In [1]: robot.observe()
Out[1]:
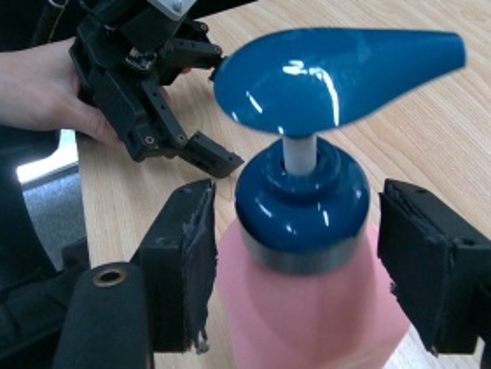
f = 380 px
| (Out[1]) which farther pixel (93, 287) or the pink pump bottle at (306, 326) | The pink pump bottle at (306, 326) |
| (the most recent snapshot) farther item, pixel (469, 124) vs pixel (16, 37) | Pixel (16, 37) |
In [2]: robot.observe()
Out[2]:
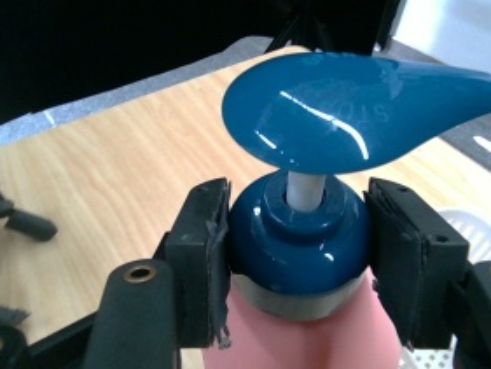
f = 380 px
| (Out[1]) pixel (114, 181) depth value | 30 cm |
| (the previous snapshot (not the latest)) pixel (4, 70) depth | 26 cm |
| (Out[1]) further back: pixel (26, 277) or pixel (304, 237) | Pixel (26, 277) |
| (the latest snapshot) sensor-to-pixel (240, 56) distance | 164 cm |
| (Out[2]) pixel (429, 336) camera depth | 7 cm |
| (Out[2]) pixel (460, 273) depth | 7 cm |
